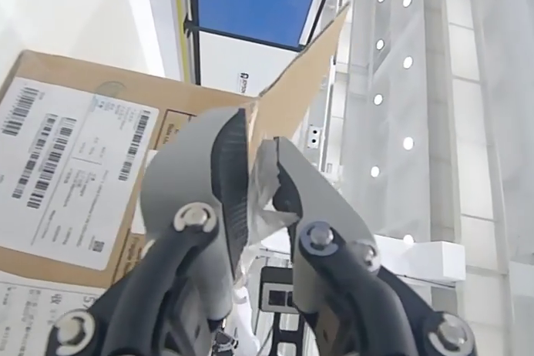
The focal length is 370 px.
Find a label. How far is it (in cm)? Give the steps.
Location: (48, 179)
Edge pixels: (27, 252), (70, 89)
Apparent size = √((70 - 27)² + (252 - 89)²) = 169 px
Actual size ≈ 10.1 cm
Depth = focal length × actual size / apparent size = 370 × 10.1 / 169 = 22.1 cm
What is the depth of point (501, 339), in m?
4.189
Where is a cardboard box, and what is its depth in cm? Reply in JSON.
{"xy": [35, 227], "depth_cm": 20.0}
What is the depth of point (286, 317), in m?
0.375
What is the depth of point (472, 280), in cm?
435.8
